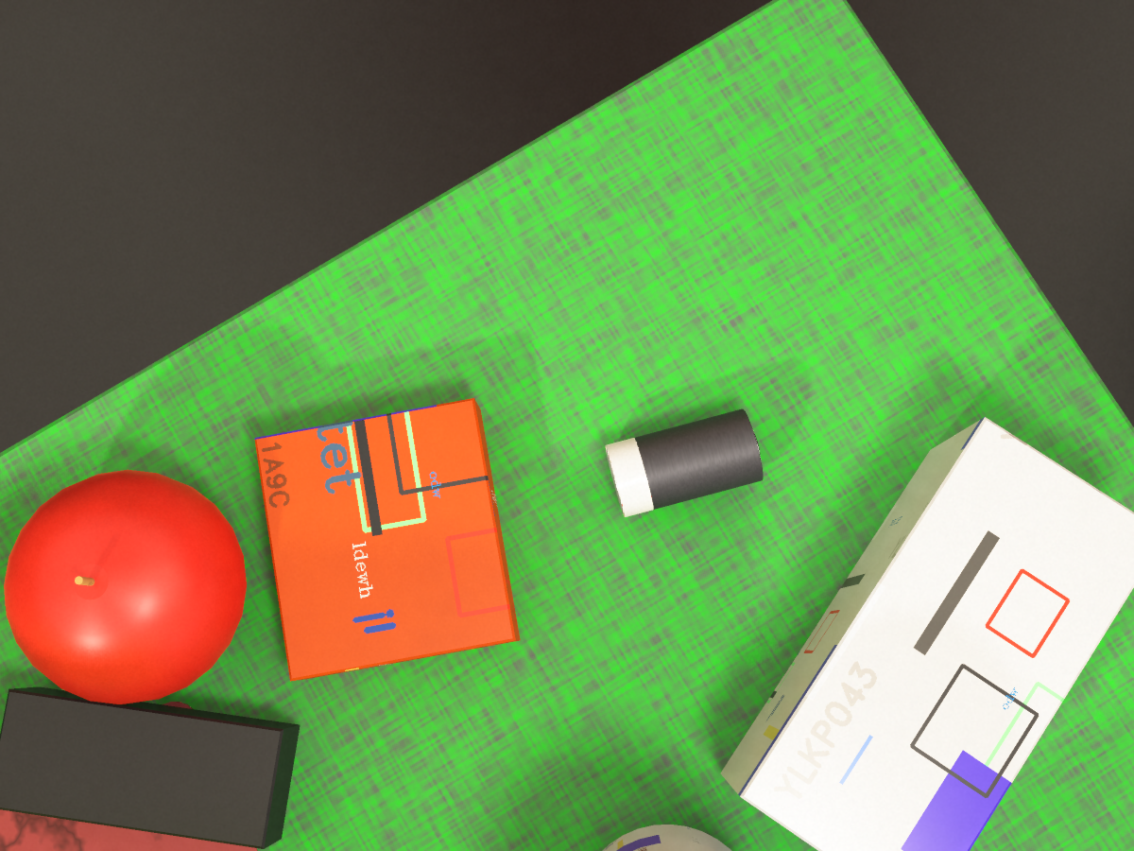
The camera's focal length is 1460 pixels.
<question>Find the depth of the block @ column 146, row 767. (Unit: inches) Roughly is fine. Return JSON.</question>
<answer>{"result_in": 19}</answer>
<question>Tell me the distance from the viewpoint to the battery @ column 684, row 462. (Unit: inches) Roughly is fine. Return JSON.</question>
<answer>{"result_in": 19}</answer>
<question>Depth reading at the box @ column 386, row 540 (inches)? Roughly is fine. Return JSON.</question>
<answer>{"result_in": 19}</answer>
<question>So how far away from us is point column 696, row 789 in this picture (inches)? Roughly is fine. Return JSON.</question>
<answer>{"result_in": 20}</answer>
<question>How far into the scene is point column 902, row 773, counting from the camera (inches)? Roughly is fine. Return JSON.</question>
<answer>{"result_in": 17}</answer>
